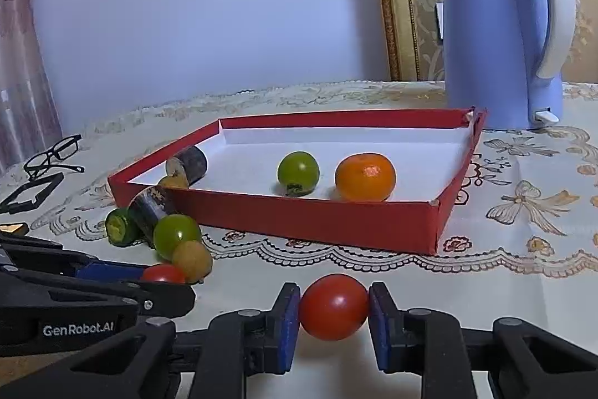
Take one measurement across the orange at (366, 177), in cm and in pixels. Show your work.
Real span ~ 4.6 cm
Opposite edges: (334, 177), (396, 177)
Span in the image = 396 - 334 = 62 px
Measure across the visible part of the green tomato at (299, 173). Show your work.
Real span ~ 3.5 cm
Opposite edges: (279, 184), (317, 164)
Span in the image = sqrt((317 - 279)**2 + (184 - 164)**2) = 43 px
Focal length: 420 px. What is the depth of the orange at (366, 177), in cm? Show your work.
Depth = focal length * real span / span in the image = 420 * 4.6 / 62 = 31.2 cm
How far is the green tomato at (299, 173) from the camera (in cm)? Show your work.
Depth = focal length * real span / span in the image = 420 * 3.5 / 43 = 34.2 cm
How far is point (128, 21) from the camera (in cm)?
112.0
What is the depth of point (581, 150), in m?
0.35
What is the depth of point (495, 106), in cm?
42.4
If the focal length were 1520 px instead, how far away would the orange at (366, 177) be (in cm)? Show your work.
Depth = focal length * real span / span in the image = 1520 * 4.6 / 62 = 112.8 cm
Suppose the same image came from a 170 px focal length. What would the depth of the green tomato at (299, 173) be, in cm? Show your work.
Depth = focal length * real span / span in the image = 170 * 3.5 / 43 = 13.8 cm
